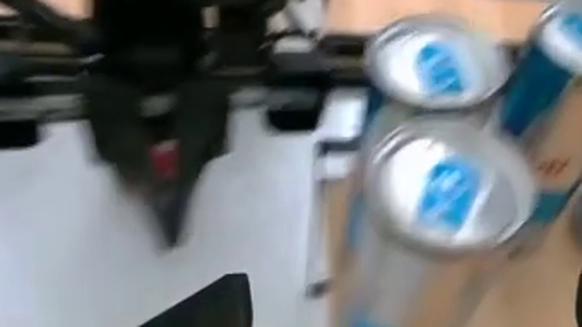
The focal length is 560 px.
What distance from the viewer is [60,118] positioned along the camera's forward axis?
295 millimetres

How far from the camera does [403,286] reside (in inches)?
6.97

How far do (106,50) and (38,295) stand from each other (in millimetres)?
261

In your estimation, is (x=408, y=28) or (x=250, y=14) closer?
(x=408, y=28)

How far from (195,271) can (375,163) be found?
1.074 ft

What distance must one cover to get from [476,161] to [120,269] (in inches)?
14.56

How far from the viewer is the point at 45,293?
0.460 m

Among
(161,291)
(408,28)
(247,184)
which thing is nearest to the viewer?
(408,28)

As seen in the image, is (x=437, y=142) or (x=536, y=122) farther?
(x=536, y=122)

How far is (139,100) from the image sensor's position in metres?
0.280

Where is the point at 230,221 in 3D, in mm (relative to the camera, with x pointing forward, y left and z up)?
(505, 53, -53)

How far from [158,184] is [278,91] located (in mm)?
82

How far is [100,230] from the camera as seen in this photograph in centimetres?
49.9

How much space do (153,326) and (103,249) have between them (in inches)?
16.88

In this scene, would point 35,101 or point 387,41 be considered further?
point 35,101

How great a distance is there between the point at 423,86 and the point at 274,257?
1.009 feet

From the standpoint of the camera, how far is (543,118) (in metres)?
0.229

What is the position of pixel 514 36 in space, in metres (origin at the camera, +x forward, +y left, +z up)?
(0.685, -0.282, 0.160)

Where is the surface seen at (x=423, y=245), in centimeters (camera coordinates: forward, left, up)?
(15.8, -3.9, -2.4)

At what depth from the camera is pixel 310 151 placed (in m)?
0.561

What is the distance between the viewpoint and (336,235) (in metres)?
0.314

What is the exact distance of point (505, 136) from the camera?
0.253m

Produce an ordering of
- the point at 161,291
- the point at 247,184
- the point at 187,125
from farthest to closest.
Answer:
the point at 247,184 > the point at 161,291 > the point at 187,125
